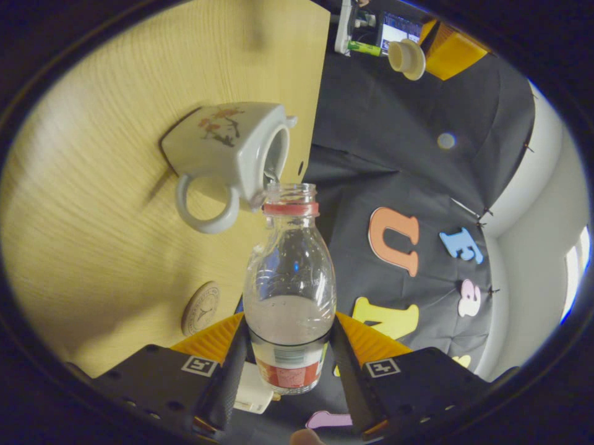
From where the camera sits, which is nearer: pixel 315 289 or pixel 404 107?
pixel 315 289

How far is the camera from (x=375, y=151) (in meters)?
1.058

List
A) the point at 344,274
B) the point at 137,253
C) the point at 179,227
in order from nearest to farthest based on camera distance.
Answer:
the point at 137,253 → the point at 179,227 → the point at 344,274

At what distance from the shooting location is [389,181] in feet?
3.626

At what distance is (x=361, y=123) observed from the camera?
91.9 centimetres

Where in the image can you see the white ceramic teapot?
(229, 151)

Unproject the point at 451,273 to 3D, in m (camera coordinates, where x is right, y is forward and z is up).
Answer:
(0.873, 0.825, -0.315)

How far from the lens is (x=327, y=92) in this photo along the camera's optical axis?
79.5 cm

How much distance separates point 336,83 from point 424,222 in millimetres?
984

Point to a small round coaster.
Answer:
[200,308]

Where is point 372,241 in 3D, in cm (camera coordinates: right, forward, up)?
(33.7, 83.3, -9.3)

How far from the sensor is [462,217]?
1147 mm

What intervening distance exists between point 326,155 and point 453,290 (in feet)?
3.765

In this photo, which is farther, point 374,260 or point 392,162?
point 392,162

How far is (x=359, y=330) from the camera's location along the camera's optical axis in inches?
3.91

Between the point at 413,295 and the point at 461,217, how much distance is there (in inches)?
37.93

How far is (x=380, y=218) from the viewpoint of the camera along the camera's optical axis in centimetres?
92.0

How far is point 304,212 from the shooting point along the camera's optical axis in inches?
4.12

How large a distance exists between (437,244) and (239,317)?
1169 mm
